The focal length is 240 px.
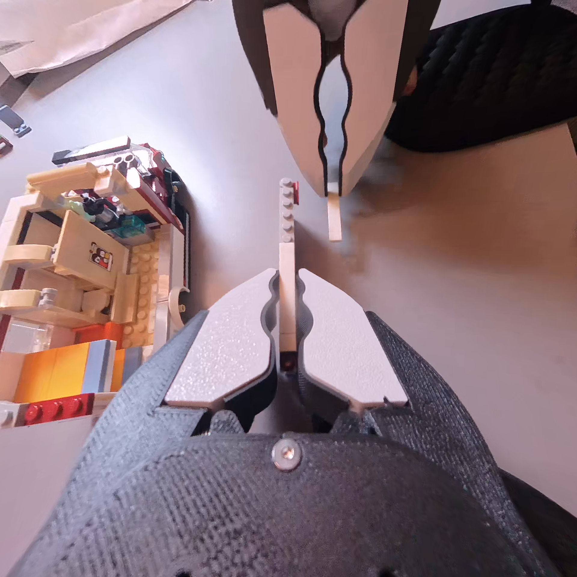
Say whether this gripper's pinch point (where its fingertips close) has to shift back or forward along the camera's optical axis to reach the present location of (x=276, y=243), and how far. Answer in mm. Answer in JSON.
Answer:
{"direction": "forward", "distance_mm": 34}

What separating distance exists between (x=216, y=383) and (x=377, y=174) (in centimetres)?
19.1

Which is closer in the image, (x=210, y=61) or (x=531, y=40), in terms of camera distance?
(x=531, y=40)

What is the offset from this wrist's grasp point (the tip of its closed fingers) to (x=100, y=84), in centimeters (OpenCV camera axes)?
(-22.3, -23.3, 14.3)

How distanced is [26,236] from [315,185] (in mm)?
163

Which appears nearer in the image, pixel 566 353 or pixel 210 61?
pixel 566 353

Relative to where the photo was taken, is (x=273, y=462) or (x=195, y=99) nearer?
(x=273, y=462)

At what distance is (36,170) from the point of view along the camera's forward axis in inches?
9.57

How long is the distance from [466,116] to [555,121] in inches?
2.86

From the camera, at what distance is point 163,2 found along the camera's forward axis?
31.9 centimetres

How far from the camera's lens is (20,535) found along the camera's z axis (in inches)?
5.12

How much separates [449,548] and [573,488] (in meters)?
0.136

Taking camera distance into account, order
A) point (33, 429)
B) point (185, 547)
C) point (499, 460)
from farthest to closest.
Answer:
point (33, 429)
point (499, 460)
point (185, 547)

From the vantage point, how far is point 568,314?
0.137 metres

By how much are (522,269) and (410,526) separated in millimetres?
172

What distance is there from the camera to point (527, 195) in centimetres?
16.7

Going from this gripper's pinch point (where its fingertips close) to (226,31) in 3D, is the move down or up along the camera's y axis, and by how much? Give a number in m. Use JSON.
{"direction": "up", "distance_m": 0.306}

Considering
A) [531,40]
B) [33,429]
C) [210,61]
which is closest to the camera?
[33,429]

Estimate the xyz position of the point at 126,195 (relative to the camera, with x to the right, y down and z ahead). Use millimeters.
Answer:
(-92, -53, 138)

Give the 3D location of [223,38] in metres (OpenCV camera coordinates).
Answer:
(-0.078, -0.301, 0.291)

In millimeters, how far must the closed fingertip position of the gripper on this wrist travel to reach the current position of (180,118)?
221

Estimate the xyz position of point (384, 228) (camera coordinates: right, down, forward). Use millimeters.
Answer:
(68, -42, 172)

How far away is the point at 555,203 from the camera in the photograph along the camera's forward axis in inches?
6.37

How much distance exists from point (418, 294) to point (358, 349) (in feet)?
0.310

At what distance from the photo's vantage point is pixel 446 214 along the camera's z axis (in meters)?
0.170

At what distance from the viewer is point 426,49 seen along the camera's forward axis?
20.5cm

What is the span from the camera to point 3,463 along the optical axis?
0.144 meters
